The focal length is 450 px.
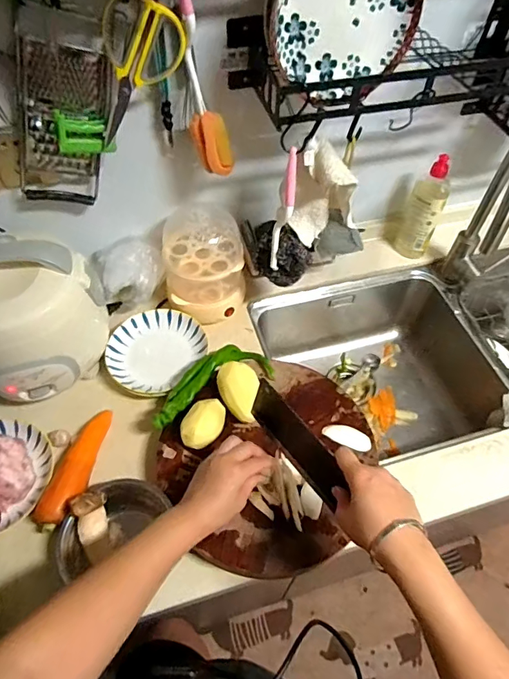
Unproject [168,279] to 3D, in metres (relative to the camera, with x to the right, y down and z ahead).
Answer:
(-0.160, -0.111, 0.834)

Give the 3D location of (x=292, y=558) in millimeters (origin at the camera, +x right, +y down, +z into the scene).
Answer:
(50, 285, 583)

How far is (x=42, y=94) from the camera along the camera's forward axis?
59.7 cm

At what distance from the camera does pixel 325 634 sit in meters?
1.284

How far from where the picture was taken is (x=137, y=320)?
81.3 centimetres

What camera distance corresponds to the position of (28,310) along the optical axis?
0.624 metres

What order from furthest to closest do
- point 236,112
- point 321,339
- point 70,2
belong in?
1. point 321,339
2. point 236,112
3. point 70,2

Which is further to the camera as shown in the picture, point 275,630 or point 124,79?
point 275,630

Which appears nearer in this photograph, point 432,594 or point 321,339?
point 432,594

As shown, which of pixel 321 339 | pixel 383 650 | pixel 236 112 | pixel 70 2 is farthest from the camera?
pixel 383 650

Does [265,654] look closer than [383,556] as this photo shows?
No

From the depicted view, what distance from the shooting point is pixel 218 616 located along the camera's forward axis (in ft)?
4.056

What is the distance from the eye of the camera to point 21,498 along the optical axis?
64.2 centimetres

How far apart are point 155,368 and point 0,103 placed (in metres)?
0.442

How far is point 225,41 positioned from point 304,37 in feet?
0.409

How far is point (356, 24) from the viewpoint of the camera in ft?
1.887

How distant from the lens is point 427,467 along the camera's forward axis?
0.699m

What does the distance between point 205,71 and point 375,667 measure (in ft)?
4.751

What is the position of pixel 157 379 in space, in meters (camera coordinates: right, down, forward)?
(-0.166, 0.069, 0.769)

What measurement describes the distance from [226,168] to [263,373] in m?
0.329

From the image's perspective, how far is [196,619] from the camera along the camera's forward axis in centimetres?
121.9

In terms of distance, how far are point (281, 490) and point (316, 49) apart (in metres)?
0.585

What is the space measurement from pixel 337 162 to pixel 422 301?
471mm
